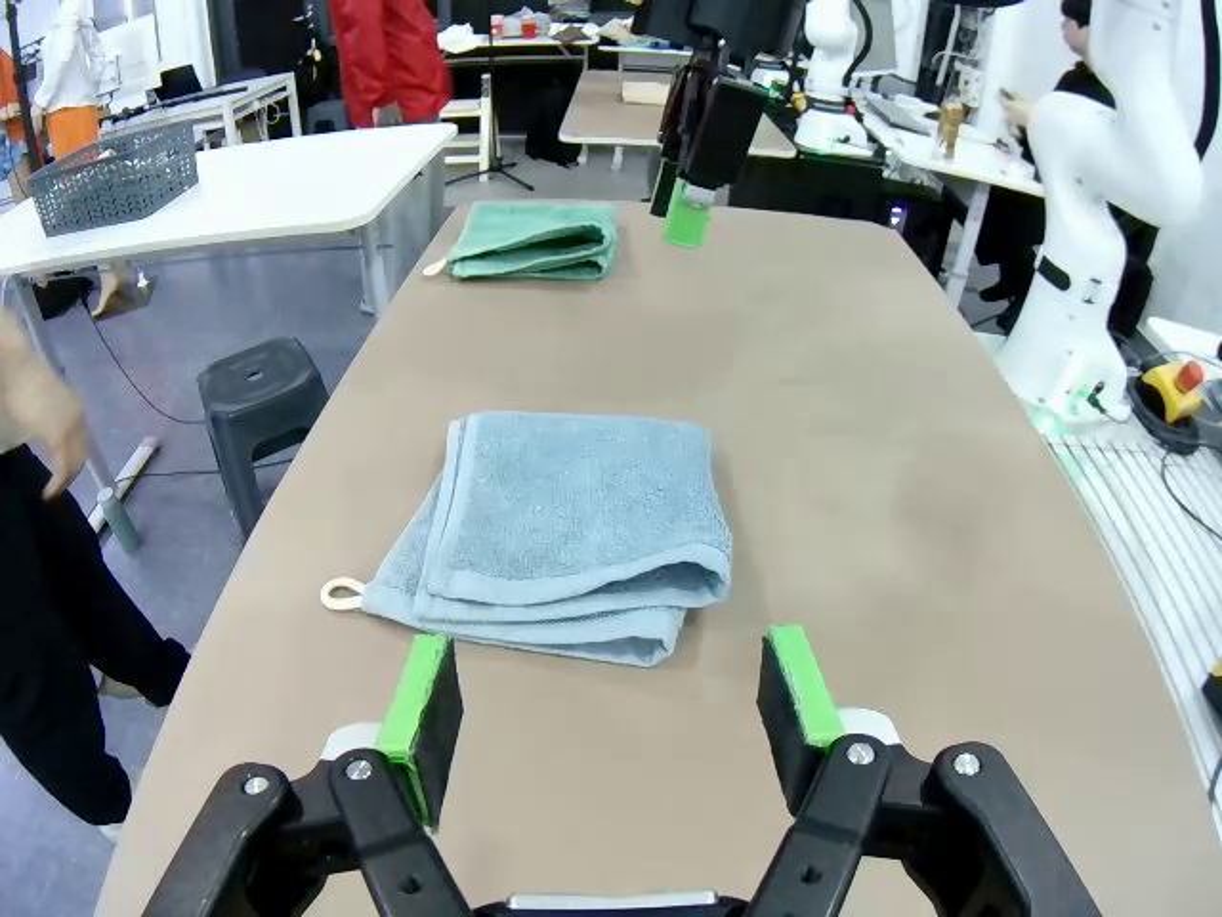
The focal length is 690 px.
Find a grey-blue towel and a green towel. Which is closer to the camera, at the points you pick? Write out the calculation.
Grey-blue towel: pixel (568, 530), depth ≈ 42.5 cm
Green towel: pixel (537, 241), depth ≈ 70.3 cm
Comparison: 42.5 < 70.3
Closer: grey-blue towel
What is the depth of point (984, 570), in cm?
40.4
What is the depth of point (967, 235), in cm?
179.4
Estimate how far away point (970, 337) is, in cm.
64.0
